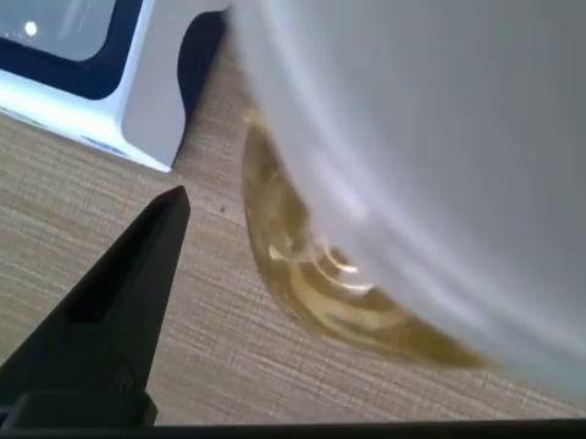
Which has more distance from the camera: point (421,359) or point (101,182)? Point (101,182).
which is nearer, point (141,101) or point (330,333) Point (141,101).
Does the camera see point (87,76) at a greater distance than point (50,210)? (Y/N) N.
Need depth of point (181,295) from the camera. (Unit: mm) 203 mm.
